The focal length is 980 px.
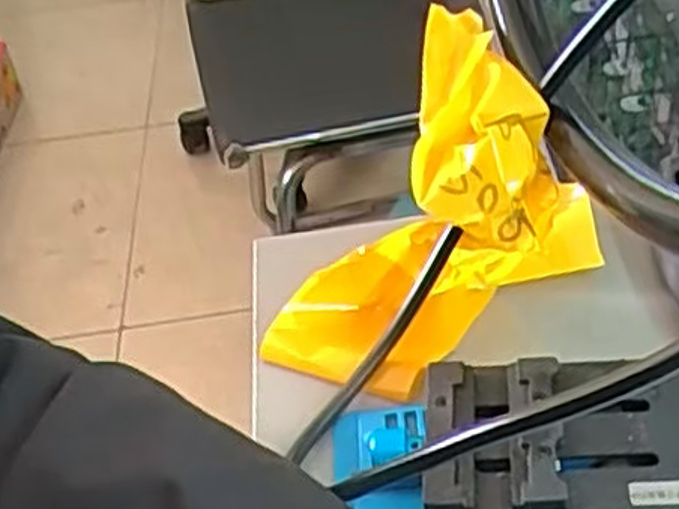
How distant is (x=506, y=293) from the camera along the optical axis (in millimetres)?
373

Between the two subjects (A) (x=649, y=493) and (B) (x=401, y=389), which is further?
(B) (x=401, y=389)

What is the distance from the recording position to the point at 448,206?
30.9 cm

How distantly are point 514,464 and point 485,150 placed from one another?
96 mm

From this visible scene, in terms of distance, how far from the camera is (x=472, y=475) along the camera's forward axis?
0.934ft

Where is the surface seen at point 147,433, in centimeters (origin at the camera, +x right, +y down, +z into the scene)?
(-4.8, 4.6, 25.2)

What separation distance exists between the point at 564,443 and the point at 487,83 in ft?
0.381

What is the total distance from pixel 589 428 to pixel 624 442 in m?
0.011

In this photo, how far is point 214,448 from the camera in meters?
0.257

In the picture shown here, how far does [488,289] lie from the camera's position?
37.4 centimetres

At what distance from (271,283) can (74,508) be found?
0.210m

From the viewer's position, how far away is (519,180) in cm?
30.5

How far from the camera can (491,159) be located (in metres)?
0.298

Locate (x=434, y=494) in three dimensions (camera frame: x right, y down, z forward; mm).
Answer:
(28, 71, 280)

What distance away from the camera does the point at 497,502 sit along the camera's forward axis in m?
0.283

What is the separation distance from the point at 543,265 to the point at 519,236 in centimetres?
7.0

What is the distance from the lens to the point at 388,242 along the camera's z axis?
352mm

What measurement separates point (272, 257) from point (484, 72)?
0.474 ft

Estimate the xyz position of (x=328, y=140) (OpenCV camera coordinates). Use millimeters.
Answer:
(-10, -128, 1152)
